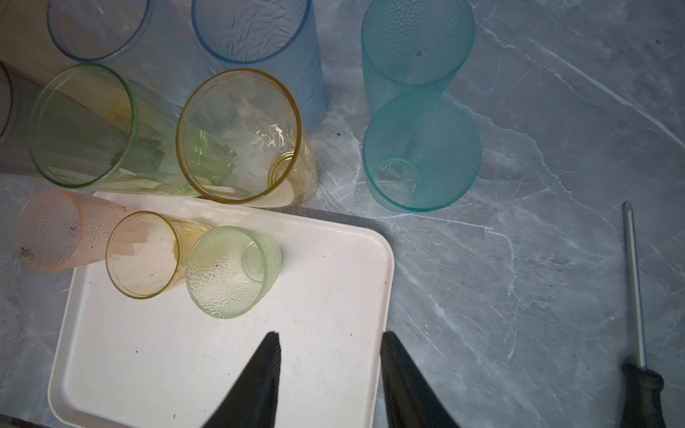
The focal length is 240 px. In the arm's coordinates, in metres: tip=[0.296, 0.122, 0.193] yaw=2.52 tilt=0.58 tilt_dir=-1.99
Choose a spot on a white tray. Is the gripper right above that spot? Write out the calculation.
White tray: pixel (151, 361)
Spot straight below the gripper: (351, 271)
Gap right in the picture ~ -0.242 m
Gap up in the picture ~ -0.104 m
Picture right, in the arm's axes = (cos(yaw), sin(yaw)) = (cos(2.52), sin(2.52)) = (-0.813, 0.582)
Picture up, in the arm's axes = (-sin(yaw), cos(yaw)) = (-0.582, -0.813)
Move = gap right * picture right + gap up * picture up = -0.242 * (-0.813, 0.582) + (-0.104) * (-0.582, -0.813) = (0.257, -0.056) m
Goal = tip + move = (0.296, 0.122) + (0.257, -0.056) = (0.553, 0.066) m
Length of the move = sqrt(0.257**2 + (-0.056)**2) = 0.263 m
Lined up (within 0.02 m)? 0.263 >= 0.02, so no
